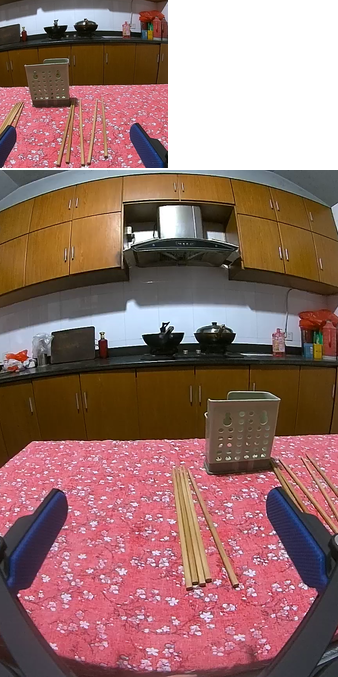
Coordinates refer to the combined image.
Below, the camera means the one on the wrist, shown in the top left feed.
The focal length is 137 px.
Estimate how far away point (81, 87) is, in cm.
58.7
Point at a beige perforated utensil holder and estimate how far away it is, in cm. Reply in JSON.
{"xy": [49, 85], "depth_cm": 41.9}
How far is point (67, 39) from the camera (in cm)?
154.7
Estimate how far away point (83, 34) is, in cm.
170.5
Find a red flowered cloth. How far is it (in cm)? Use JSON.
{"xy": [162, 119], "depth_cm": 33.3}
